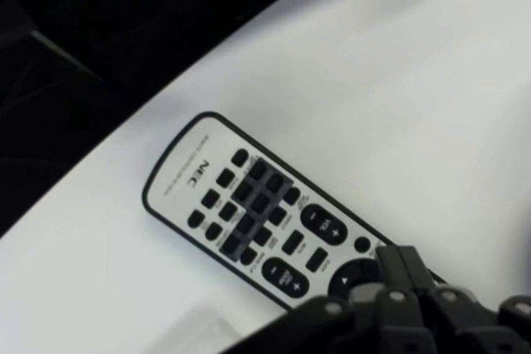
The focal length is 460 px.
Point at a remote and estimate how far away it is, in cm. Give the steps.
Pixel: (226, 194)
Opposite edges: (231, 270), (301, 176)
Span in the image = √((301 − 231)² + (270 − 176)²) = 117 px
Actual span ≈ 4.9 cm
Depth = focal length × actual span / span in the image = 460 × 4.9 / 117 = 19.3 cm
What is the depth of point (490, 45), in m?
0.213
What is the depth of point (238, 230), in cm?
18.9
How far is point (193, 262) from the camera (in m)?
0.210
